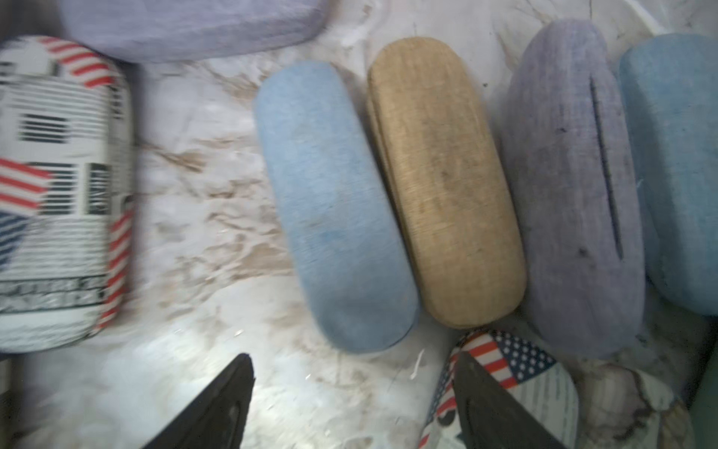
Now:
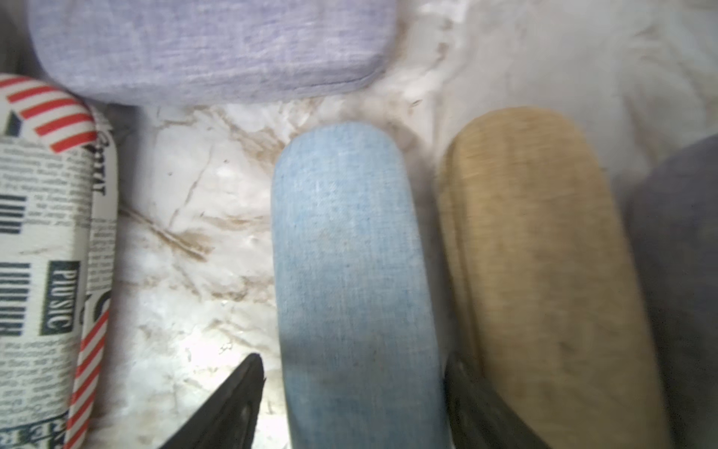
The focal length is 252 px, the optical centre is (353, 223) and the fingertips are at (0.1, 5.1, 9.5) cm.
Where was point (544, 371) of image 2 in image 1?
[433, 191]
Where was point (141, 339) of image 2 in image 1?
[156, 233]
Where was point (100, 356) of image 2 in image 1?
[127, 243]
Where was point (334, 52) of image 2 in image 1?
[284, 7]
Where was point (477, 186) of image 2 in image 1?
[384, 86]
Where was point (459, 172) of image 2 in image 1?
[374, 81]
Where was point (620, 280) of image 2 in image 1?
[480, 134]
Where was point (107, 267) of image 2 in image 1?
[128, 177]
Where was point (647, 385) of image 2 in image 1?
[498, 193]
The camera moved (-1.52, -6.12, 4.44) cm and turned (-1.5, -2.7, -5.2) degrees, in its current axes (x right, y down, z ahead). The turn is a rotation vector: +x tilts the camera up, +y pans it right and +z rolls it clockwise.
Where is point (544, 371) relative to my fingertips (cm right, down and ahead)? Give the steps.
In image 1: (433, 191)
Lens distortion: small
Without the rotation = (433, 191) rotated by (1.5, 2.7, 5.2) degrees = (450, 192)
Shift in y = 192 - 371 = -179 px
Pixels from centre = 192 - 223 = -31 px
Depth = (focal length · move down - pixels from centre · move ahead) / shift = (252 · (-6.12) - (-31) · 4.44) / (-179) = (-1542.24 - (-137.64)) / (-179) = -1404.6 / (-179) = 7.8 cm
Right of the camera ≈ 5.9 cm
Down from the camera ≈ 4.3 cm
From the fingertips = (right, down, depth) - fingertips = (5.9, 4.3, 7.8) - (0.1, 5.1, 9.5) = (5.8, -0.8, -1.7) cm
Between the fingers? no
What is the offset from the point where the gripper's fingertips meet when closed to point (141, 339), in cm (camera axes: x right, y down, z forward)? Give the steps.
In image 1: (156, 233)
Lens distortion: small
Without the rotation = (156, 233) rotated by (1.5, 2.7, 5.2) degrees = (175, 209)
Shift in y = 209 - 339 = -130 px
Pixels from centre = 209 - 223 = -14 px
Depth = (focal length · move down - pixels from centre · move ahead) / shift = (252 · (-6.12) - (-14) · 4.44) / (-130) = (-1542.24 - (-62.16)) / (-130) = -1480.08 / (-130) = 11.4 cm
Right of the camera ≈ -9.6 cm
Down from the camera ≈ 4.9 cm
From the fingertips = (right, down, depth) - fingertips = (-9.6, 4.9, 11.4) - (0.1, 5.1, 9.5) = (-9.7, -0.2, 1.9) cm
Between the fingers? no
